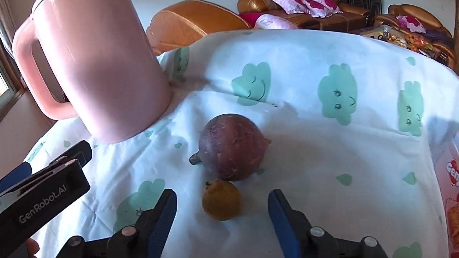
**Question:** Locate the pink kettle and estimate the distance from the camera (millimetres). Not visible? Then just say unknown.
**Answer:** (x=92, y=52), 150 mm

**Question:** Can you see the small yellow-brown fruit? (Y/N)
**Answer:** Y

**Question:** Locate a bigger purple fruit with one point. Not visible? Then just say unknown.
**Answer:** (x=231, y=146)

